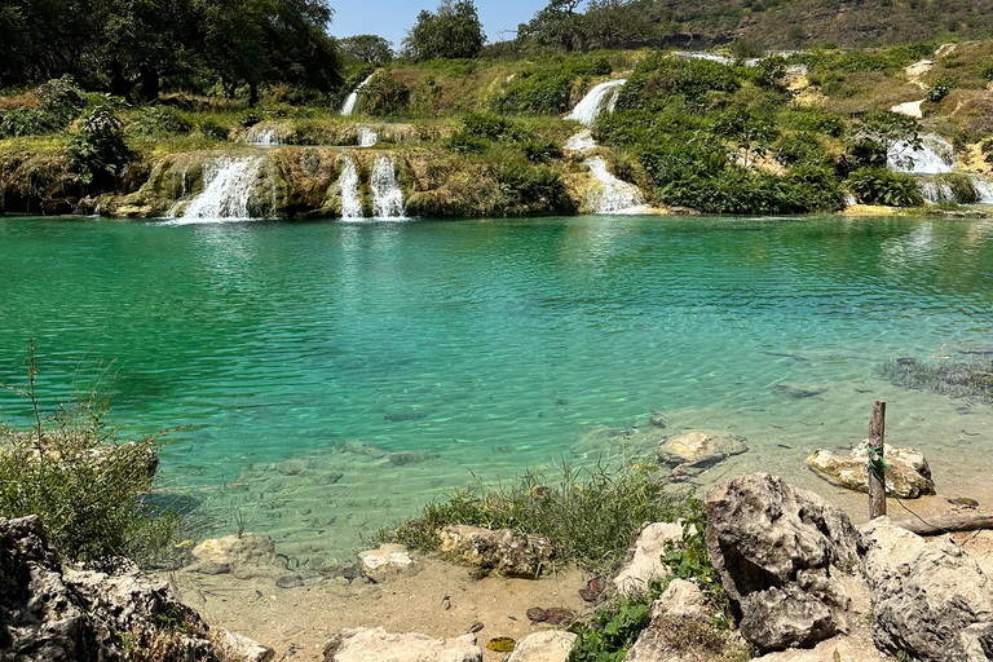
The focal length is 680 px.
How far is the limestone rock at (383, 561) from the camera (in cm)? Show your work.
Edge pixels: (360, 571), (412, 553)
True size ≈ 36.8 cm
Size in pixels = √((412 − 360)² + (571 − 553)²) = 55 px
Depth = focal length × true size ÷ size in pixels = 680 × 36.8 ÷ 55 = 455.0 cm
